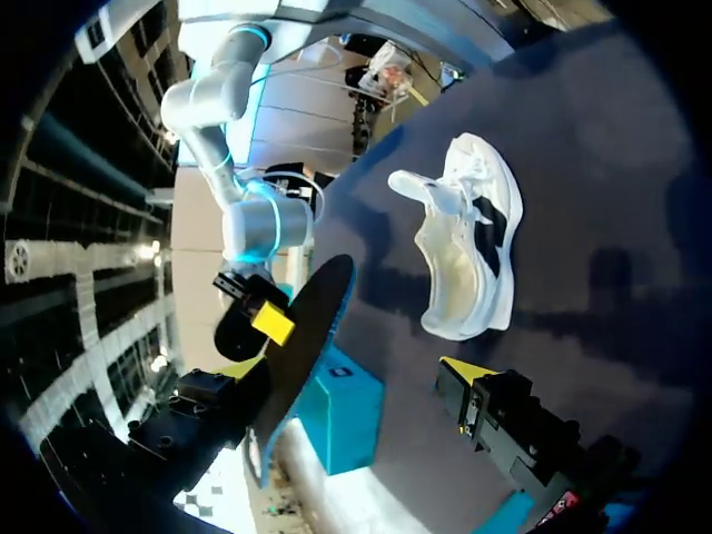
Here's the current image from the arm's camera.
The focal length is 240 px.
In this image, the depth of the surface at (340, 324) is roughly 0.782m.
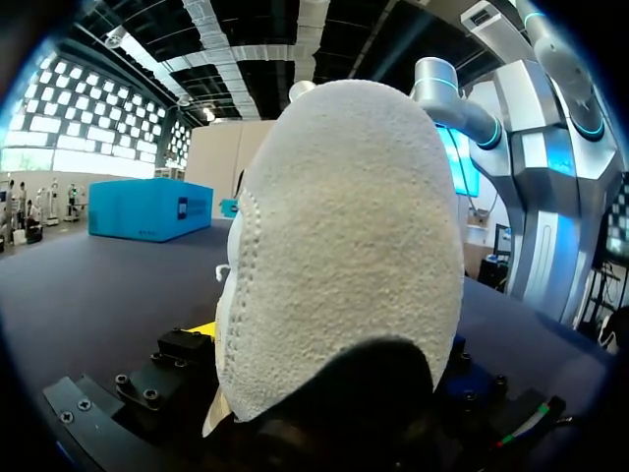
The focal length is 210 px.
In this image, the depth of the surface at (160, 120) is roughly 4.018m.
